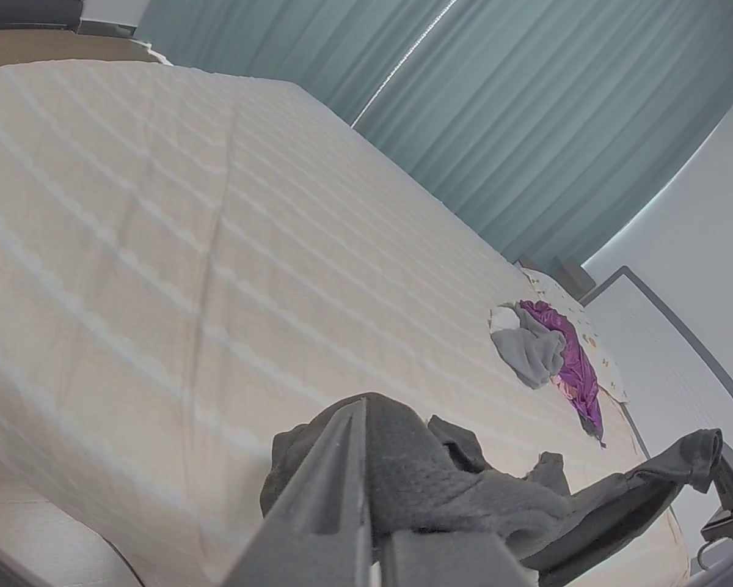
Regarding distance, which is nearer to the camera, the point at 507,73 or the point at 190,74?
the point at 190,74

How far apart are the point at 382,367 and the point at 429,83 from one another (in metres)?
1.564

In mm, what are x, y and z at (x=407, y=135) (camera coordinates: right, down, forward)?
(223, -852, 1573)

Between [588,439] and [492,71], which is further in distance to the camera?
[492,71]

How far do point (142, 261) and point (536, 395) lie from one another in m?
0.774

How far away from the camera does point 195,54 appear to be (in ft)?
4.754

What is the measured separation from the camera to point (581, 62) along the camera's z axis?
1.186 m

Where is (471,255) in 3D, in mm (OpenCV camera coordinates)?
(388, -134, 1126)

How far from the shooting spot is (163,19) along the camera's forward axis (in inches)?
52.34

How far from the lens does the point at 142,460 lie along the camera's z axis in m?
0.187

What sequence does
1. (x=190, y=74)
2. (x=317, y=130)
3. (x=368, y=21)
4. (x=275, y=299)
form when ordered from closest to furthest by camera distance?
(x=275, y=299) → (x=190, y=74) → (x=317, y=130) → (x=368, y=21)

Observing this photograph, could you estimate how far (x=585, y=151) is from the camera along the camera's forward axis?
145.3cm

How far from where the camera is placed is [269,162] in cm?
57.1

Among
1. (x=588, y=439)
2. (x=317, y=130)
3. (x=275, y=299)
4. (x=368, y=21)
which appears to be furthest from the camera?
(x=368, y=21)

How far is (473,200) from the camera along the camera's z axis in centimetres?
172.1

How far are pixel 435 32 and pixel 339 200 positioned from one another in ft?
4.299

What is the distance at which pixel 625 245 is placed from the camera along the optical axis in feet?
5.171

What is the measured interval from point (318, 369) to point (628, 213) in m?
2.199

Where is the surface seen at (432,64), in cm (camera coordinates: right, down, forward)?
(33.9, -116.2, 134.3)

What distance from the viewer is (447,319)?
0.634 meters

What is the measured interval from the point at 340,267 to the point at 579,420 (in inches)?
30.90

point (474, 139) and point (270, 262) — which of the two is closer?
point (270, 262)

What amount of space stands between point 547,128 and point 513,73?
0.356 metres
